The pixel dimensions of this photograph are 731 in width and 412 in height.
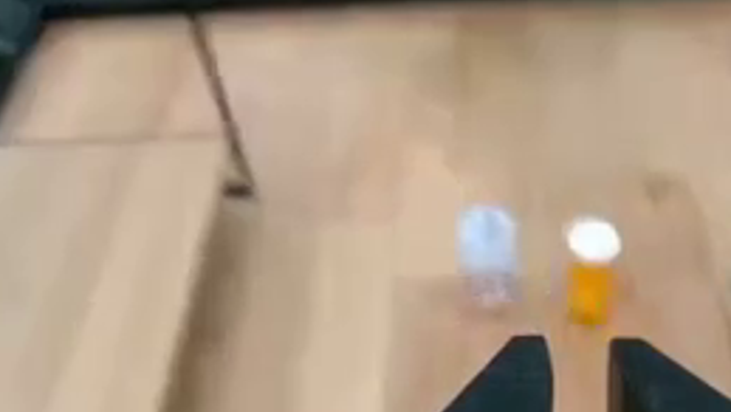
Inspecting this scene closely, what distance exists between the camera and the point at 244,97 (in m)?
0.681

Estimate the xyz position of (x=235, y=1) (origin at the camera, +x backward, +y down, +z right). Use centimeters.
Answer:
(-75.2, -16.2, -10.1)

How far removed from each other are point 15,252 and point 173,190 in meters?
0.091

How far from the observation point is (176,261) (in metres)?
0.515

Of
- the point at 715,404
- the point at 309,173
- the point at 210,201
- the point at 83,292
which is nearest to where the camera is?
the point at 715,404

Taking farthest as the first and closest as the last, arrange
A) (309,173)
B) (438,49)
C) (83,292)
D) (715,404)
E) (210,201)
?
1. (438,49)
2. (309,173)
3. (210,201)
4. (83,292)
5. (715,404)

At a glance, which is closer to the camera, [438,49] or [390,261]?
[390,261]

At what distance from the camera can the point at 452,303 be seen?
0.520 meters

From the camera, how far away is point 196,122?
66.7cm

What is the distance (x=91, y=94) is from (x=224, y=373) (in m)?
0.290

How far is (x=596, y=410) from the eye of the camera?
456mm

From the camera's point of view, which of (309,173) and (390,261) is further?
(309,173)

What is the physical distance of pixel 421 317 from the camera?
51.6 centimetres

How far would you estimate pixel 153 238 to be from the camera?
528 millimetres

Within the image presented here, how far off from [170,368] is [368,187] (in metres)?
0.187

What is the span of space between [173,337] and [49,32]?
1.275ft

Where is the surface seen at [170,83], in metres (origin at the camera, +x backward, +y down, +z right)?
(-0.703, -0.090, -0.141)

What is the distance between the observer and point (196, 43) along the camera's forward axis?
71.9cm

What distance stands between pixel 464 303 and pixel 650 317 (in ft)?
0.345

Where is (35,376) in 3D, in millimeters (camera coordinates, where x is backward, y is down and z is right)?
(-472, 85, -161)

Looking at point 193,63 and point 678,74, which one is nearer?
point 678,74

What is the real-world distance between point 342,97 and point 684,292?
0.931ft

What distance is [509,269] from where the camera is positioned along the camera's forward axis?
19.01 inches
